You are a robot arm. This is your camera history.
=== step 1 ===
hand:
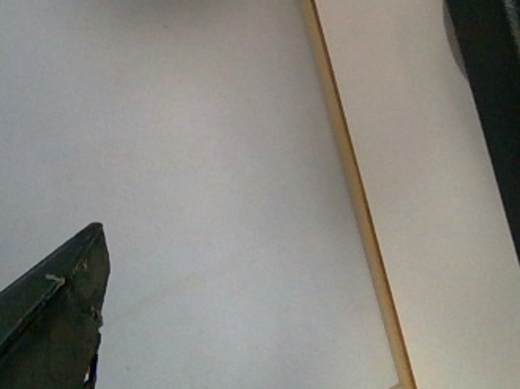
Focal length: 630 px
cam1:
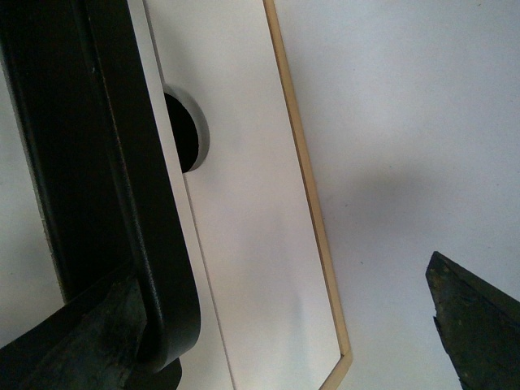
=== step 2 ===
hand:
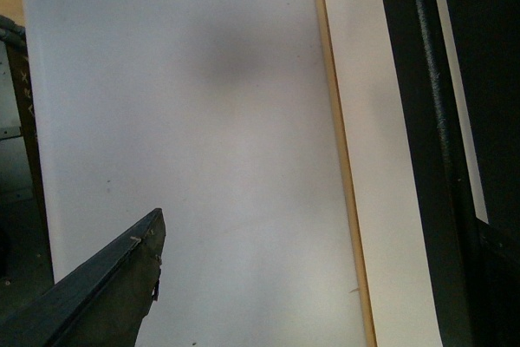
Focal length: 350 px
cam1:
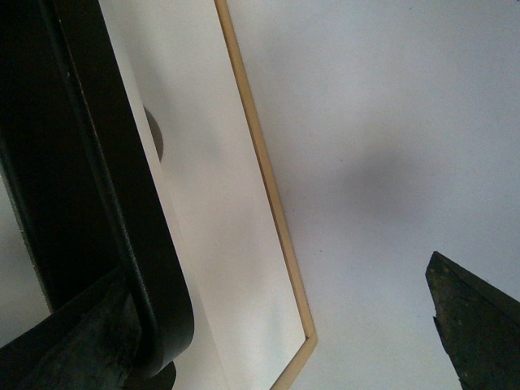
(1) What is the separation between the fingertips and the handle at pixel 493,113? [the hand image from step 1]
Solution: 31 millimetres.
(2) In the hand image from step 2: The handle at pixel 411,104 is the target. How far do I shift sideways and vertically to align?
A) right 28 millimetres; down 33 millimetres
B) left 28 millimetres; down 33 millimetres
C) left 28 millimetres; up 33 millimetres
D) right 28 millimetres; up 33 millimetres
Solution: D) right 28 millimetres; up 33 millimetres
